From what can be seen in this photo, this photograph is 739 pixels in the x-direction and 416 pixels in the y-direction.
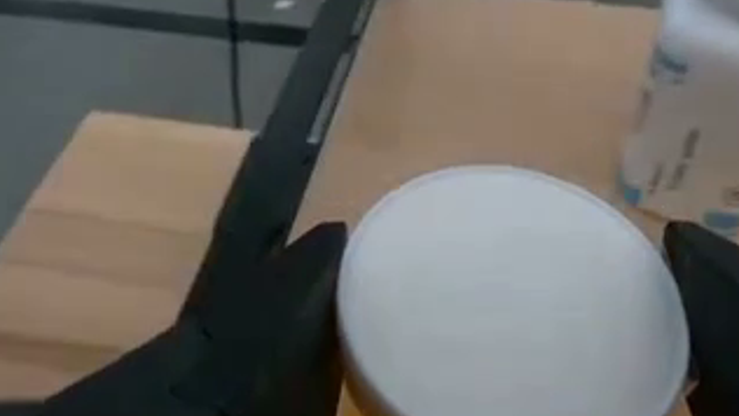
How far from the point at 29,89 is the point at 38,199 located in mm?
1450

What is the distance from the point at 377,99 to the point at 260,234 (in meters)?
0.081

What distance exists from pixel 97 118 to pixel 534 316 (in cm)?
40.1

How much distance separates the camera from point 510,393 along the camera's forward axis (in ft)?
0.282

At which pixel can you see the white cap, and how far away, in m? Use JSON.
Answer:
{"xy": [503, 316], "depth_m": 0.092}

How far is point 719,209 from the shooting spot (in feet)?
0.612

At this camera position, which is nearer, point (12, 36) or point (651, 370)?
point (651, 370)

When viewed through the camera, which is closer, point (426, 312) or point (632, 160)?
point (426, 312)

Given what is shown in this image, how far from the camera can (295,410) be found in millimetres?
82

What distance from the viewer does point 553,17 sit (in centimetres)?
25.2

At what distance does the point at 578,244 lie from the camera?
3.86 inches

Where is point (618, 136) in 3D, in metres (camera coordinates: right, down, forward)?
(0.074, -0.021, 0.218)

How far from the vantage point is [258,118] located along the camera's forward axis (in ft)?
5.285

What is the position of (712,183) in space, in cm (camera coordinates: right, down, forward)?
(8.5, -0.6, 18.1)

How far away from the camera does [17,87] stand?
1724 millimetres

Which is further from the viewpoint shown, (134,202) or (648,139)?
(134,202)

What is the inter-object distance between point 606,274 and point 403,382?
2.9 cm

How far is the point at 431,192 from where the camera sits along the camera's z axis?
0.103 metres
